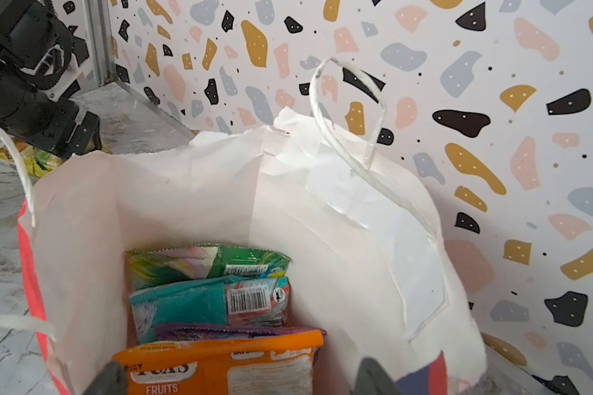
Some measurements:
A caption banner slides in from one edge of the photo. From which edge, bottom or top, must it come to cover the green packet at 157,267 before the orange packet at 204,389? top
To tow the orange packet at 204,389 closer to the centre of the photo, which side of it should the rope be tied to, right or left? right
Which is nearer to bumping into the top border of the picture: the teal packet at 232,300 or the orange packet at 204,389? the teal packet
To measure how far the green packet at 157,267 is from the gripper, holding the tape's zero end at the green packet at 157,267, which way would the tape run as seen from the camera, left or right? right
